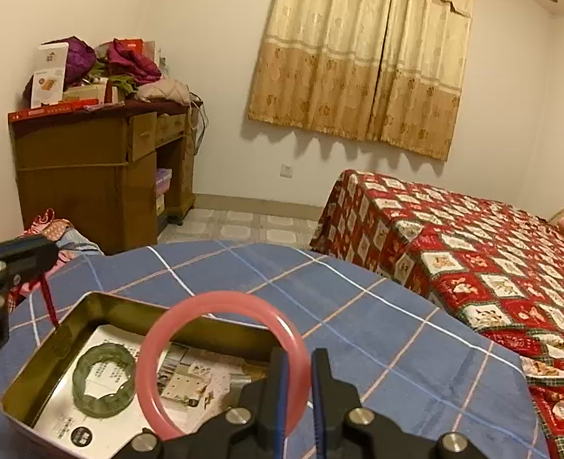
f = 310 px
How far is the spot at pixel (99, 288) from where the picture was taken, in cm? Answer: 30.6 cm.
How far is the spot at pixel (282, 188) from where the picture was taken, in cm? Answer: 227.1 cm.
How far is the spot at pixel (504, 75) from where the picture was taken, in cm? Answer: 180.8 cm.
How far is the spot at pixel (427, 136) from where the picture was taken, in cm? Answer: 202.2 cm.
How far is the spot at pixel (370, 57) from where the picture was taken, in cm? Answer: 181.0 cm.
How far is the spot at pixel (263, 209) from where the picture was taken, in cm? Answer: 230.6 cm.
